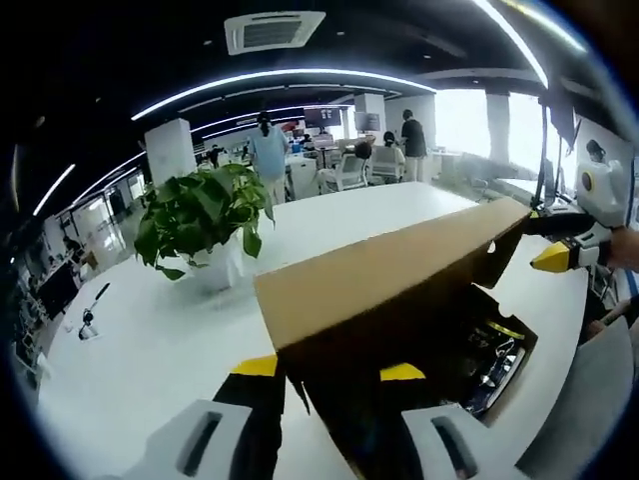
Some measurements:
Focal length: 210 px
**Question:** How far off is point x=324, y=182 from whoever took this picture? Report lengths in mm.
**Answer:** 2774

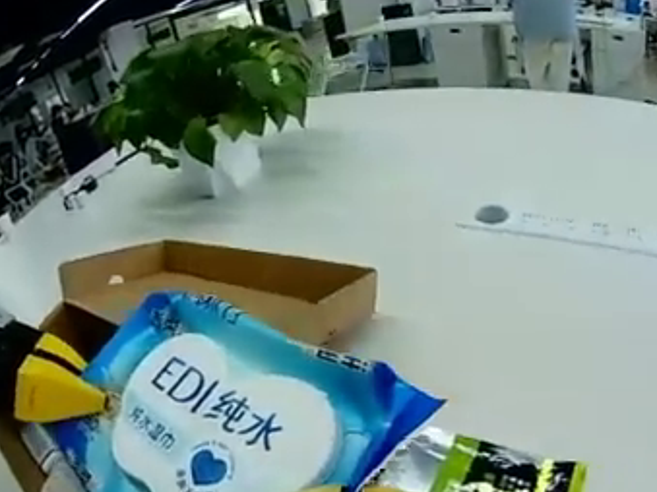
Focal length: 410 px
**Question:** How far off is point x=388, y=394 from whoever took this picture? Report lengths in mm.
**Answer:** 133

